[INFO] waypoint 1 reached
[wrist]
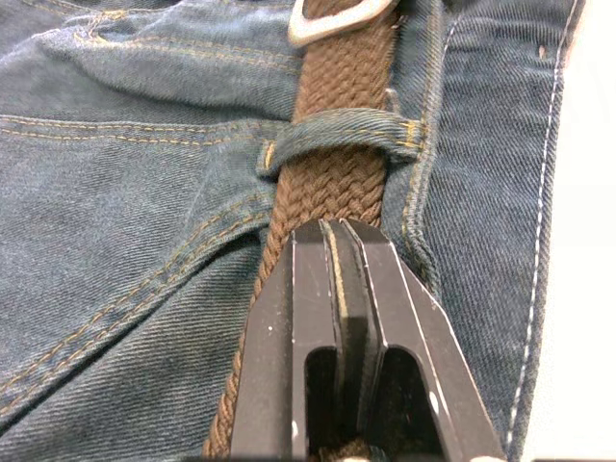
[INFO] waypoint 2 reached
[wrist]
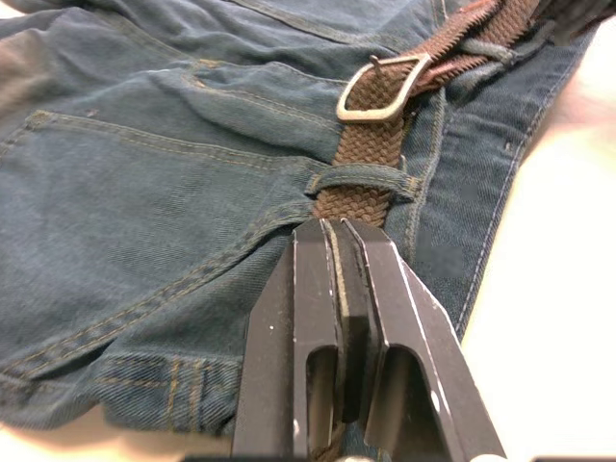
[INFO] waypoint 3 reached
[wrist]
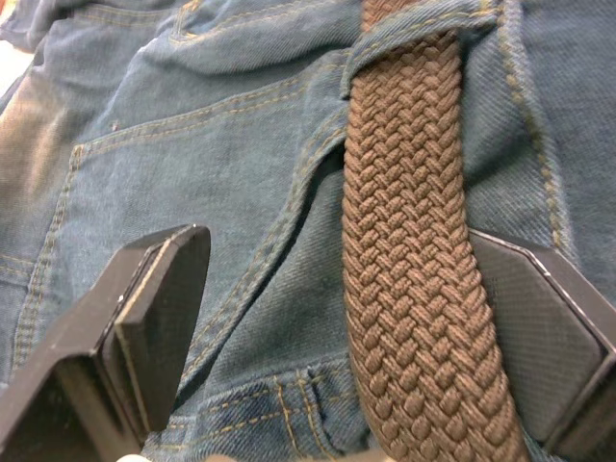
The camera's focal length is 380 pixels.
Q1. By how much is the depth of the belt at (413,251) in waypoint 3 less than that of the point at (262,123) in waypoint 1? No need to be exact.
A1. 4 cm.

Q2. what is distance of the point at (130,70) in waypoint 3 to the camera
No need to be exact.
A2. Roughly 23 cm.

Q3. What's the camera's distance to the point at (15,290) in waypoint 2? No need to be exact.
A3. Roughly 17 cm.

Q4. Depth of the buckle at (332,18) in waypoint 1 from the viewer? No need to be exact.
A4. Roughly 13 cm.

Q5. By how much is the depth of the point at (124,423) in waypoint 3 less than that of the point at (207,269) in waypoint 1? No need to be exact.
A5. 4 cm.

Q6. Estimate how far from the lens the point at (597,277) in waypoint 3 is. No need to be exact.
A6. Roughly 8 cm.

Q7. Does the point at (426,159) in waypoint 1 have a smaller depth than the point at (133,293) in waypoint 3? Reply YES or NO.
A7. NO.

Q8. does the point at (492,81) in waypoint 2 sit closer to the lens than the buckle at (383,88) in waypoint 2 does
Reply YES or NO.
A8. NO.

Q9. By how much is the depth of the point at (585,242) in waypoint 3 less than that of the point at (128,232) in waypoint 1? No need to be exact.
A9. 4 cm.

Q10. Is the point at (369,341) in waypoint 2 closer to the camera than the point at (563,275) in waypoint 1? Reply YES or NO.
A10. YES.

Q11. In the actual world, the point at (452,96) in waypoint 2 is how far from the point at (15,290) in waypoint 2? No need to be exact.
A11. Roughly 23 cm.

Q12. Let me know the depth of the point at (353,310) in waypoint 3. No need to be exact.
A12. Roughly 8 cm.

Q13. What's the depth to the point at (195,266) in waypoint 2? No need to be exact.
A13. Roughly 17 cm.

